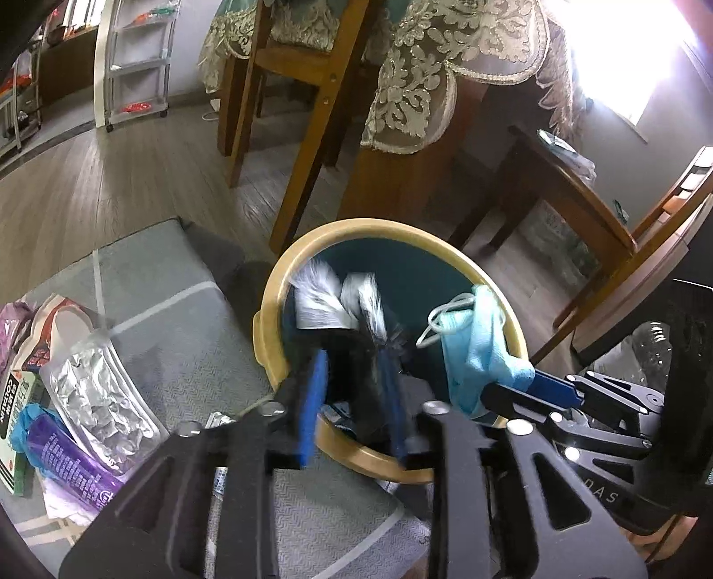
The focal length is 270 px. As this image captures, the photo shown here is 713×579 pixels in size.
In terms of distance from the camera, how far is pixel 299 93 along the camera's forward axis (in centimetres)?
134.1

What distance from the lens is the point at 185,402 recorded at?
158 mm

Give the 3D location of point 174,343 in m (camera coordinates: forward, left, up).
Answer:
(0.180, 0.140, -0.040)

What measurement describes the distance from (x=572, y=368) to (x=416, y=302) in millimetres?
738

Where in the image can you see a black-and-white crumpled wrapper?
[334, 299]

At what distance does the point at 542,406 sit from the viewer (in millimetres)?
109

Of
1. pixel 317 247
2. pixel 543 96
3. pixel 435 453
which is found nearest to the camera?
pixel 435 453

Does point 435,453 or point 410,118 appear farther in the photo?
point 410,118

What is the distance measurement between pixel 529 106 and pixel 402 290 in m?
0.623

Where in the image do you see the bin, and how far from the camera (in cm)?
(423, 271), 32.5 cm

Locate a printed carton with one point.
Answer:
[11,414]

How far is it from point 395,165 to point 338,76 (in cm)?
16.8

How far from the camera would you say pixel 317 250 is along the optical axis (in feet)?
0.833

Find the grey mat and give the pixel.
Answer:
(178, 312)

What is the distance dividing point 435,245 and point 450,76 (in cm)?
20.5

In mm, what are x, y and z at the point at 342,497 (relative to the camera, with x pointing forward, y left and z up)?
(150, 8, -141)

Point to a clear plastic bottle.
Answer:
(653,352)

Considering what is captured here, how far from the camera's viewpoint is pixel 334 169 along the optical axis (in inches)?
35.68

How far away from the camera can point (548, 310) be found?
799mm

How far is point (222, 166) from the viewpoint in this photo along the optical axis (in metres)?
0.741

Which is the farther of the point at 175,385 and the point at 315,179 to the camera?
the point at 315,179

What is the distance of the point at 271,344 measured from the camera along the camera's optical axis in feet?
0.573
